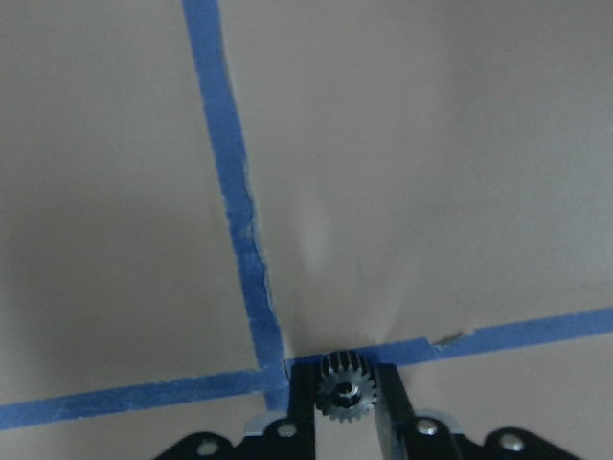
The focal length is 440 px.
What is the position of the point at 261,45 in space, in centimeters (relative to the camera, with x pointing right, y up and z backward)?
(-1.4, 5.5, -13.0)

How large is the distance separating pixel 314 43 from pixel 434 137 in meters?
0.046

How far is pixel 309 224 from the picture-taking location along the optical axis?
0.144m

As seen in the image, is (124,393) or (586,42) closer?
(586,42)

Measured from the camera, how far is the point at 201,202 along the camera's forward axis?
141mm

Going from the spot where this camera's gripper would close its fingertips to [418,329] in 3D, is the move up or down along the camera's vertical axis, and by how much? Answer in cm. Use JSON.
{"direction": "up", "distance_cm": 2.4}

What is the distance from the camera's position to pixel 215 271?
0.147m

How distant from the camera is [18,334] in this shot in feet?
0.495

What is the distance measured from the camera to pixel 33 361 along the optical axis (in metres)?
0.154

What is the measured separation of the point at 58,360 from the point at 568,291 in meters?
0.178

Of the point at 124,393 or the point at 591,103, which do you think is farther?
the point at 124,393

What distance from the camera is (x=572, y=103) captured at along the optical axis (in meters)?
0.137

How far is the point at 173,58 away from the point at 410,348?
0.122m

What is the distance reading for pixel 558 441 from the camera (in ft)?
0.553

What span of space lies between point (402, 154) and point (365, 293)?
48mm

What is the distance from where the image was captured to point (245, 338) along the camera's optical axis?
15.4 cm

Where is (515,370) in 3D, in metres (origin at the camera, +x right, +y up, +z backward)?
(0.075, -0.050, -0.160)

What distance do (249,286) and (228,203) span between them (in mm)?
29

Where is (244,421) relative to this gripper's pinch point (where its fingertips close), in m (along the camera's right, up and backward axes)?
(-0.036, -0.012, -0.002)

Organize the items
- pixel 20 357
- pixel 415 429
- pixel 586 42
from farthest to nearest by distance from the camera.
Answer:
pixel 20 357 > pixel 586 42 > pixel 415 429

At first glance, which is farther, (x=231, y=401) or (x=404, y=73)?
(x=231, y=401)

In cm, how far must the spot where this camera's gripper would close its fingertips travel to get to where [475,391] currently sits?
4.8

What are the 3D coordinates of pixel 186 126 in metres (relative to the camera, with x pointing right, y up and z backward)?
(-0.037, 0.032, -0.135)

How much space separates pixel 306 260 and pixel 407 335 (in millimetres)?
45

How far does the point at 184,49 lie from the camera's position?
13.0 centimetres

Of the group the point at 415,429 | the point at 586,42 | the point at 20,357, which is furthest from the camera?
the point at 20,357

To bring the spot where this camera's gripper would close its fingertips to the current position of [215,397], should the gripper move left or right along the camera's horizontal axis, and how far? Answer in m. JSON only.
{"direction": "left", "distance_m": 0.046}
